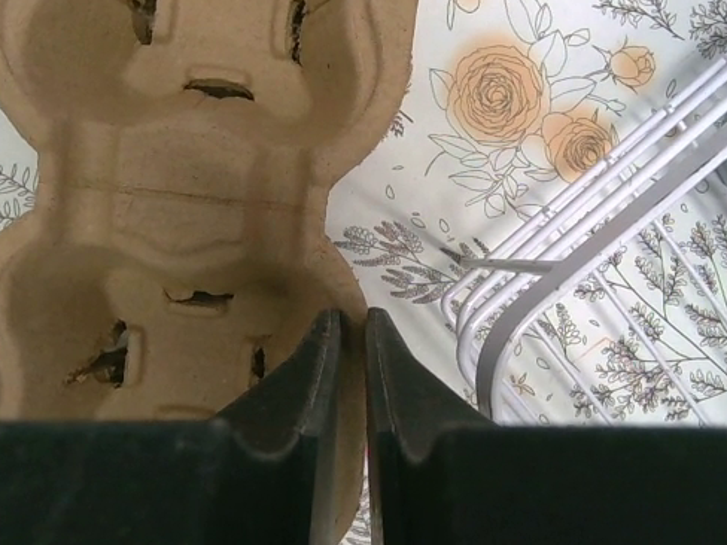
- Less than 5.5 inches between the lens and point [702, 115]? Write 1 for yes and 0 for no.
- 0
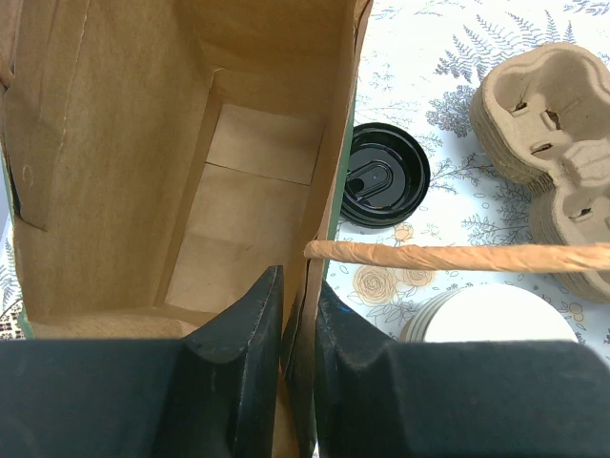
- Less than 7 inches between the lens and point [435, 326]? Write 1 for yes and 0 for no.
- 0
